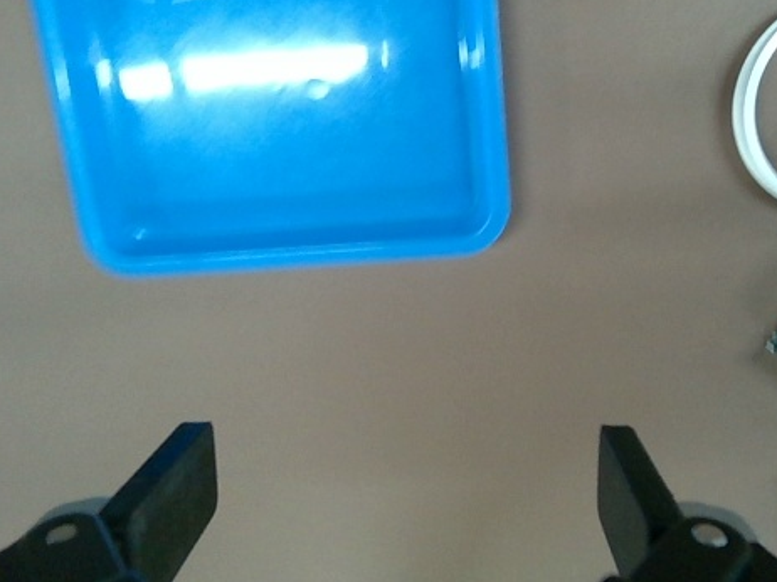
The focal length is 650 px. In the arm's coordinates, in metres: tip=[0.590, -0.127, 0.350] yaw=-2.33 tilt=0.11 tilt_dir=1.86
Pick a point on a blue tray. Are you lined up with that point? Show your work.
Blue tray: at (276, 64)
Where the gripper would land: (459, 211)
Error right in the picture ≈ -0.138 m
Error up in the picture ≈ 0.115 m
Picture right, in the arm's axes = (cos(yaw), sin(yaw)) = (cos(-2.33), sin(-2.33)) = (-0.688, -0.725)
Picture up, in the arm's axes = (-sin(yaw), cos(yaw)) = (0.725, -0.688)
Move = error right × picture right + error up × picture up = -0.138 × (-0.688, -0.725) + 0.115 × (0.725, -0.688) = (0.178, 0.021) m
New position = tip + move = (0.590, -0.127) + (0.178, 0.021) = (0.768, -0.106) m
Distance to move = √(0.178² + 0.021²) = 0.179 m
Lined up (within 0.02 m)? 0.179 ≥ 0.02, so no
